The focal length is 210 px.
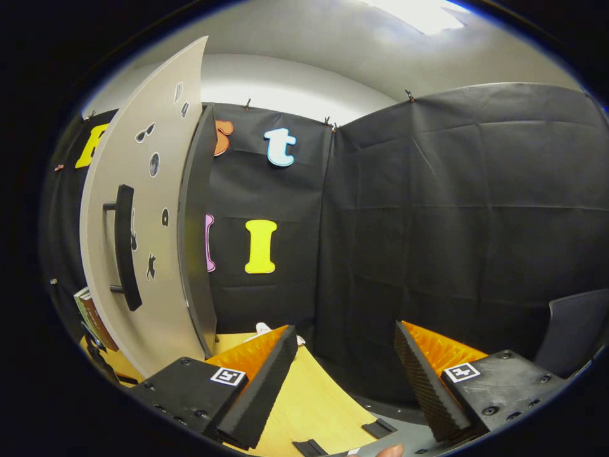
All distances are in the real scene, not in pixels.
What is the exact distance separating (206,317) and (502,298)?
0.955 meters

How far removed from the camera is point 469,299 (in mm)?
481

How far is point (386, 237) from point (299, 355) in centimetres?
66.3

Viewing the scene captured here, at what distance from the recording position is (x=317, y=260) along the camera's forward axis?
123.6cm

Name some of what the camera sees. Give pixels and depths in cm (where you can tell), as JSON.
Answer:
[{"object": "black cloth wall", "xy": [475, 222], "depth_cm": 49.3}, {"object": "dark vertical handle", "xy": [124, 247]}]

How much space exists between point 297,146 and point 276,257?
0.741 meters

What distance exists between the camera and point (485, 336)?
0.388m

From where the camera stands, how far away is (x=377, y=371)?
2.533ft

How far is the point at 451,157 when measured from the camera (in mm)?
563

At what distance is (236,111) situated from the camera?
938 millimetres

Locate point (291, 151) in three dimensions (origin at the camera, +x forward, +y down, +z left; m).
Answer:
(1.119, -0.509, 0.091)

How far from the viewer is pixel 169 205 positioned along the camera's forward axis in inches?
14.01

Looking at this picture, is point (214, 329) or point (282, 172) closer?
point (214, 329)

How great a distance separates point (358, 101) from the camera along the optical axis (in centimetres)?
139.8

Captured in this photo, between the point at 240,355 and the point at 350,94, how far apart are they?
1.904 metres

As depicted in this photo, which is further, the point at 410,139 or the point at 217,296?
the point at 217,296

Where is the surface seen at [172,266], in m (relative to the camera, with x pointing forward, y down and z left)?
(0.369, 0.089, 0.292)

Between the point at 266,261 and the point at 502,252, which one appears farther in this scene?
the point at 266,261
